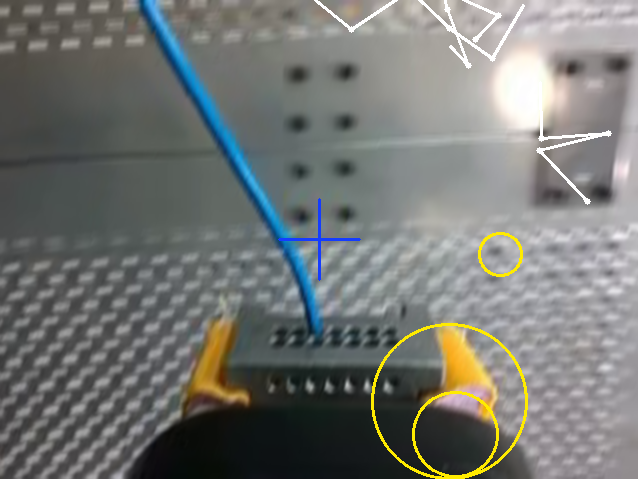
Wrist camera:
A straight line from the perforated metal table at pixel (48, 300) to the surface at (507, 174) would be 32.5 cm long.
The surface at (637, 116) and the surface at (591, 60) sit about 5.1 cm from each other.
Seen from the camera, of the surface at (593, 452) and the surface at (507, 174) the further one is the surface at (593, 452).
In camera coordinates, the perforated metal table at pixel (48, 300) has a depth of 41.9 cm.
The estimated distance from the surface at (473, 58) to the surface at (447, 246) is 12.3 cm.
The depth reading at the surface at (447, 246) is 41.3 cm.
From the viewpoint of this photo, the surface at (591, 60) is 37.6 cm away.
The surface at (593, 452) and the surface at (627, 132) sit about 24.4 cm from each other.
